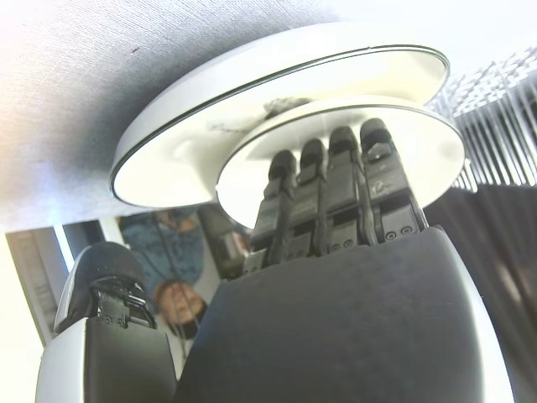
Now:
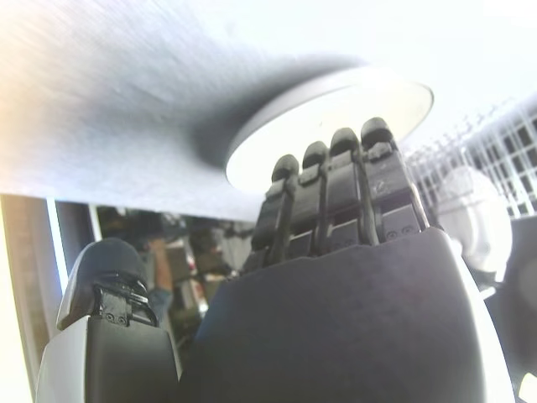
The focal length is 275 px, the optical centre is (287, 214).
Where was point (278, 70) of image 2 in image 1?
[134, 76]
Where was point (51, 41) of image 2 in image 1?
out of view
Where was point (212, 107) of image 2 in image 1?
[72, 137]
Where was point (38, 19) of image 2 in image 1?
out of view
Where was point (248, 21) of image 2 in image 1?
out of view
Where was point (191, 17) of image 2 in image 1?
out of view
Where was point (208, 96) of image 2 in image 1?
[49, 131]
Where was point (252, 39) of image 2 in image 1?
[26, 52]
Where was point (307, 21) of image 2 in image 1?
out of view
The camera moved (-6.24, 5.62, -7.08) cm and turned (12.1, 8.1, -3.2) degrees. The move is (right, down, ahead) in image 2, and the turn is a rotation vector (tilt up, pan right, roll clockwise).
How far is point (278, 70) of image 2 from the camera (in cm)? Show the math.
Same point in image 1: (134, 76)
Lens distortion: small
Corrected for the turn = (134, 76) rotated by (-12.1, -8.1, 3.2) degrees = (101, 125)
Shift in x = 101 − 278 = -177 px
Pixels from centre = 101 − 287 = -186 px
Depth = (focal length × move right − pixels from centre × move ahead) ÷ shift = (275 × (-6.24) − (-186) × (-7.08)) ÷ (-177) = (-1716 − 1316.88) ÷ (-177) = -3032.88 ÷ (-177) = 17.1 cm
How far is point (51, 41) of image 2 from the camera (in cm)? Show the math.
Same point in image 1: out of view, so can't triangulate
Depth by eye ≈ 10.8 cm
